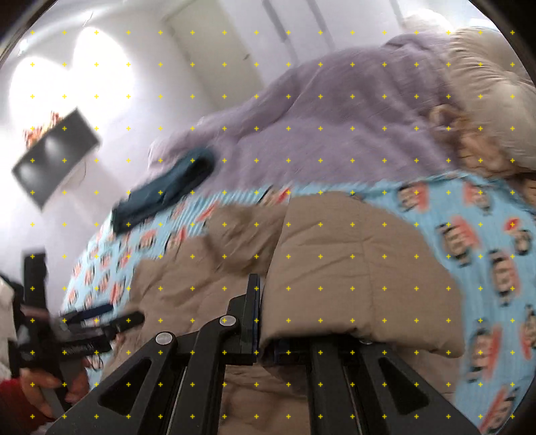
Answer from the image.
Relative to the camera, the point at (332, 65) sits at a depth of 478 mm.
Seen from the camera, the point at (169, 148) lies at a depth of 823 mm.
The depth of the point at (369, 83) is 412 mm.
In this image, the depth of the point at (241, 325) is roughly 78 mm.
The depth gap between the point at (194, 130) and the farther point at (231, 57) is 917 mm.
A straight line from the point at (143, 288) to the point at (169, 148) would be 705 mm long.
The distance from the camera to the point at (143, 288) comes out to 342 mm.
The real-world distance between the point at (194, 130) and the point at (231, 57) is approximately 1771 mm.
